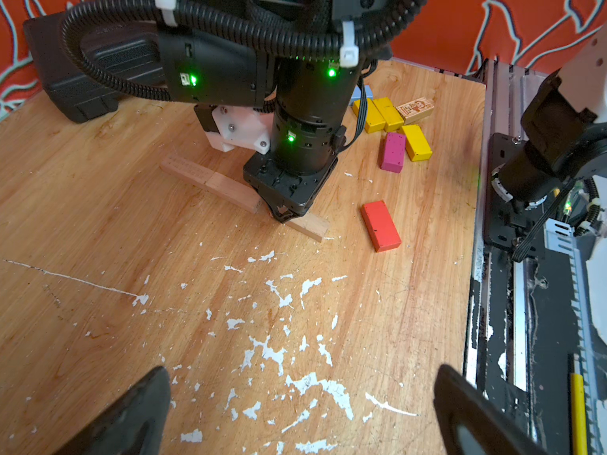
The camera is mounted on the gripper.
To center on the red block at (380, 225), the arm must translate right.
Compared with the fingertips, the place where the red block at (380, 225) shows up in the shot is higher.
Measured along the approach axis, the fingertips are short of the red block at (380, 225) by 23.9 centimetres.
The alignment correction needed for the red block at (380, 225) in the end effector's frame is 9.9 centimetres right and 6.1 centimetres down.
